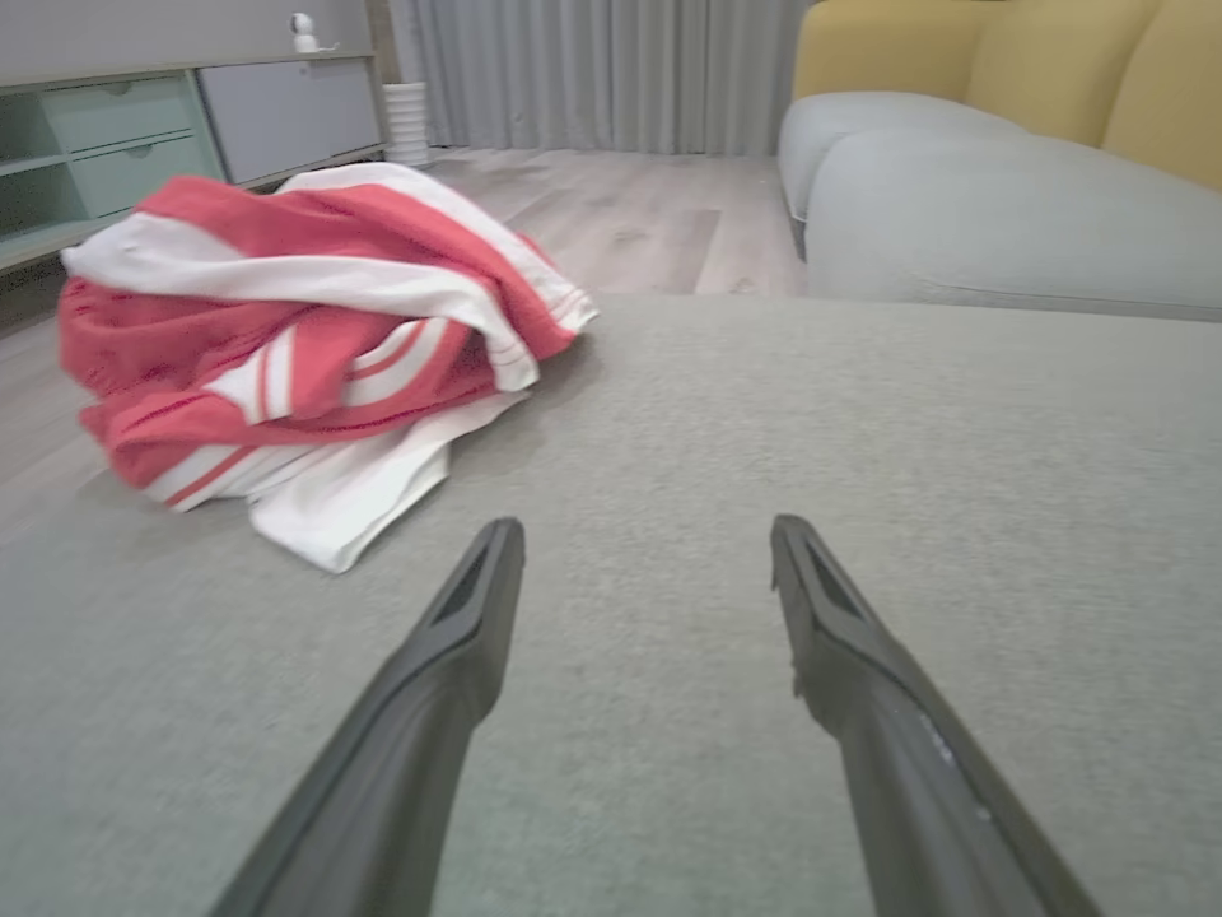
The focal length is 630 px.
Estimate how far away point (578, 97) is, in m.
3.315
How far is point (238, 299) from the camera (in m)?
0.236
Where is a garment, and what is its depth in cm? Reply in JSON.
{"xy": [302, 333], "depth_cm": 23.6}
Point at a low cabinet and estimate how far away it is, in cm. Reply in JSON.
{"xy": [23, 153], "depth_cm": 137.1}
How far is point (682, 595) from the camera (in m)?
0.192
